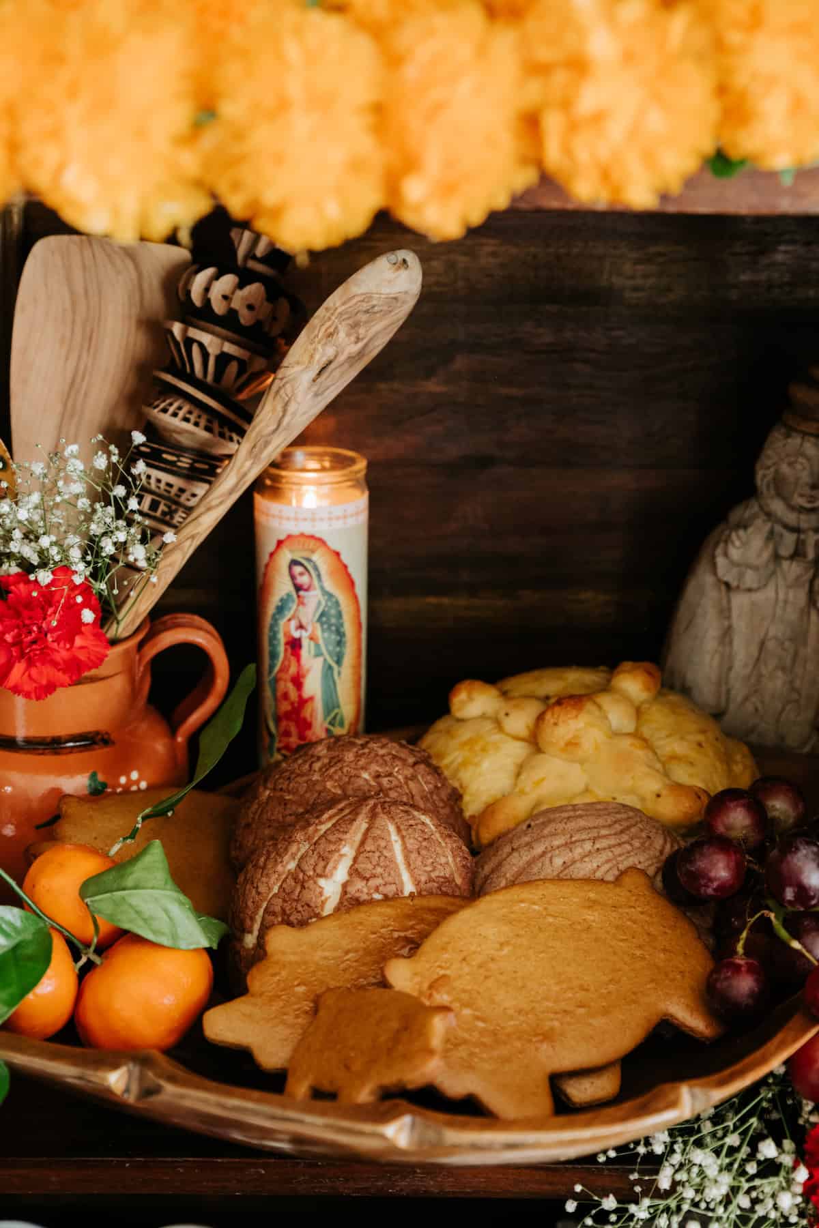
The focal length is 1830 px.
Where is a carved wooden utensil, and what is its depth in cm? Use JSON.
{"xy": [297, 398], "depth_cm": 77.7}
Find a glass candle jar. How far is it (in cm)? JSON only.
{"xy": [311, 597], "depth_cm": 86.9}
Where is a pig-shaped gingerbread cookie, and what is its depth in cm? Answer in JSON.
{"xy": [556, 985], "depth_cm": 69.3}
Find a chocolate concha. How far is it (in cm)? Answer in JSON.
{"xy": [344, 868], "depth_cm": 73.1}
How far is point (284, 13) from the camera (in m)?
0.59
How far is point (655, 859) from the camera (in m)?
0.76
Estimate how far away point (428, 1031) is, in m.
0.64
